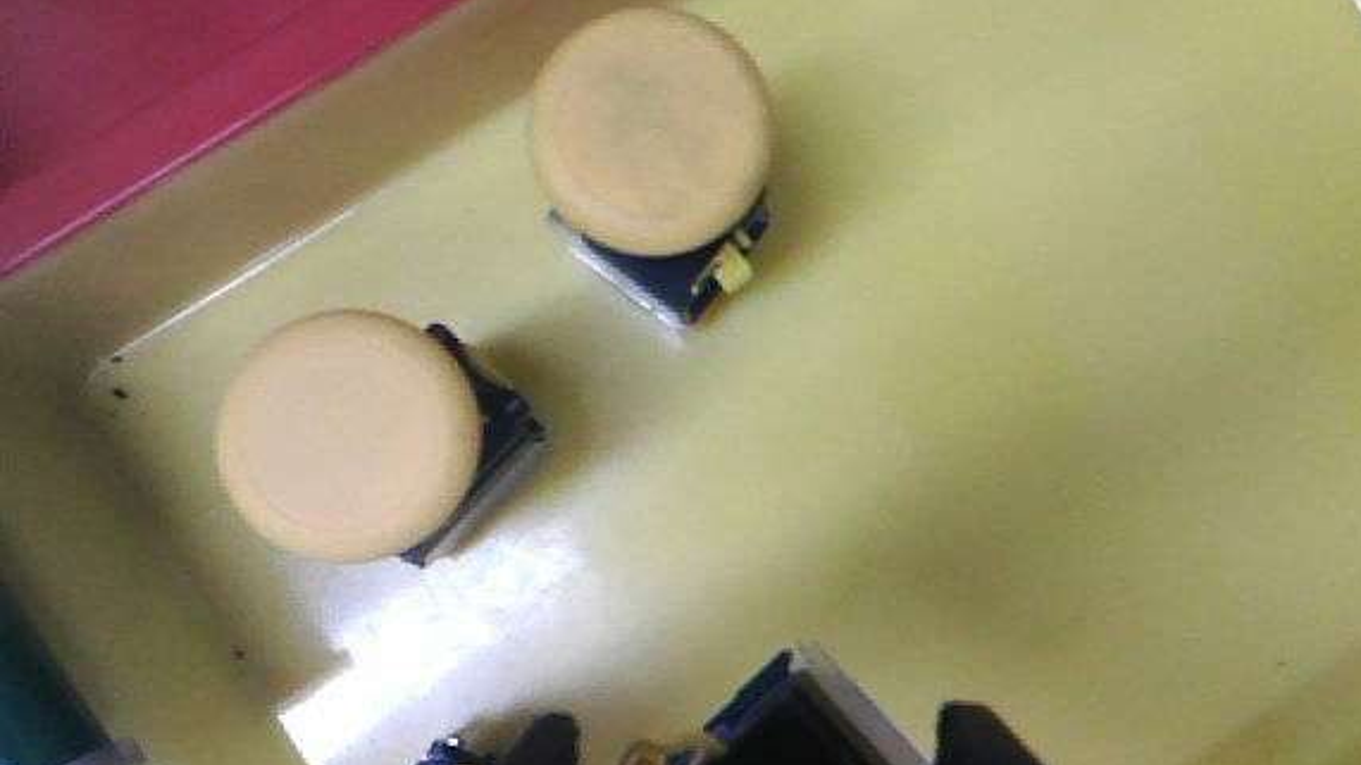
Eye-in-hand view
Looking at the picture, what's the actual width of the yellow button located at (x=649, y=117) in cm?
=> 3.8 centimeters
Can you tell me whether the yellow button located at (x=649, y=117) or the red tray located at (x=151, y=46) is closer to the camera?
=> The yellow button
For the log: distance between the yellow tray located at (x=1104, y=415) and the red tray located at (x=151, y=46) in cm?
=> 22.3 centimeters
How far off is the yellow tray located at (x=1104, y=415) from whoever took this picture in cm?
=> 26.2 centimeters
